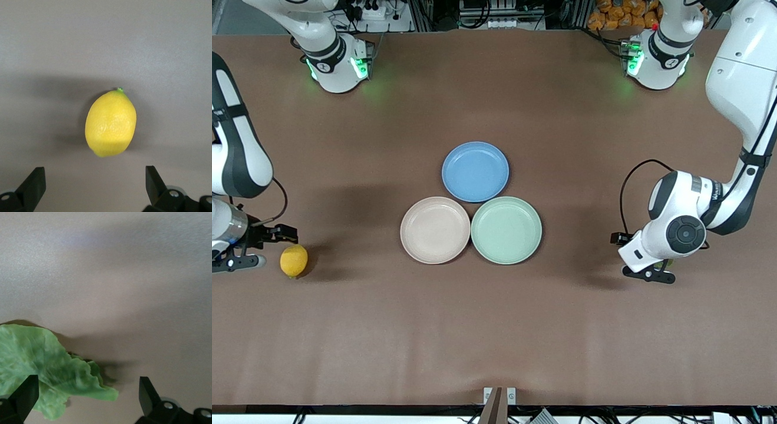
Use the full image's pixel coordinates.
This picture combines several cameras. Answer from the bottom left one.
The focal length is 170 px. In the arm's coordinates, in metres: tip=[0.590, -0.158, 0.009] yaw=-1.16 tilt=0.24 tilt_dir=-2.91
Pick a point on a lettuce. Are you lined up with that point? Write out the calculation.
Lettuce: pixel (24, 357)
Spot straight below the gripper: (89, 384)
Gap right in the image ≈ -0.062 m
Gap up in the image ≈ 0.027 m
Image right, in the arm's axes = (cos(yaw), sin(yaw)) = (cos(-1.16), sin(-1.16)) = (0.399, -0.917)
Image up, in the arm's axes = (-sin(yaw), cos(yaw)) = (0.917, 0.399)
Move = gap right * image right + gap up * image up = -0.062 * (0.399, -0.917) + 0.027 * (0.917, 0.399) = (0.000, 0.068) m
Target = tip + move = (0.590, -0.158) + (0.000, 0.068) = (0.590, -0.090) m
Distance to move = sqrt(0.000^2 + 0.068^2) = 0.068 m
Lined up (within 0.02 m)? 0.068 >= 0.02, so no
